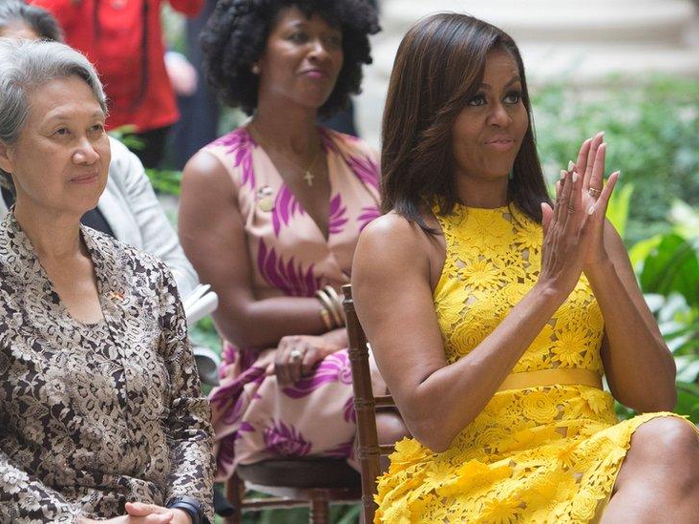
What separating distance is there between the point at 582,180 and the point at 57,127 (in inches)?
41.0

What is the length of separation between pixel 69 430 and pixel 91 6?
199 inches

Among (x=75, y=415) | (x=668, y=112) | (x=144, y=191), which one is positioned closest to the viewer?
(x=75, y=415)

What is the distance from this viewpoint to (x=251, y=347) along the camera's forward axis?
821cm

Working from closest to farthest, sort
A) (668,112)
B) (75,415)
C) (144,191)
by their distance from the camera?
(75,415) < (144,191) < (668,112)

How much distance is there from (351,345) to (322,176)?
1906mm

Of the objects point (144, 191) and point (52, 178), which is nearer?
point (52, 178)

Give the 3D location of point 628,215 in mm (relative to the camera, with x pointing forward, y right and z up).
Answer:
(15346, 1429, 239)

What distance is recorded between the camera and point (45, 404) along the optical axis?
5595 millimetres

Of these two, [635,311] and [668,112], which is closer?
[635,311]

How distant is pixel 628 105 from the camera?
1663cm

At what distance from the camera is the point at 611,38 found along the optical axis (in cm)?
1822

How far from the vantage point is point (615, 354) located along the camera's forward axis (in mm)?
6429

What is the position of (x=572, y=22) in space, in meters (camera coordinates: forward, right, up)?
(18.22, 1.35, 1.46)

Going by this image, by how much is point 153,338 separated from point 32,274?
0.31m

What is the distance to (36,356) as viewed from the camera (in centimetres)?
563

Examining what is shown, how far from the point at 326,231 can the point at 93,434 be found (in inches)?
109

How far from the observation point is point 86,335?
5788 mm

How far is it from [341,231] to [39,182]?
2.57 metres

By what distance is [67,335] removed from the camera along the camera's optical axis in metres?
5.74

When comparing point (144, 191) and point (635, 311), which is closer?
point (635, 311)

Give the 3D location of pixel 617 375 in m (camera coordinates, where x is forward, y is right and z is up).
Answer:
(6.49, 0.58, -0.25)

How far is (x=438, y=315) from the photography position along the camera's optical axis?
6.29 meters
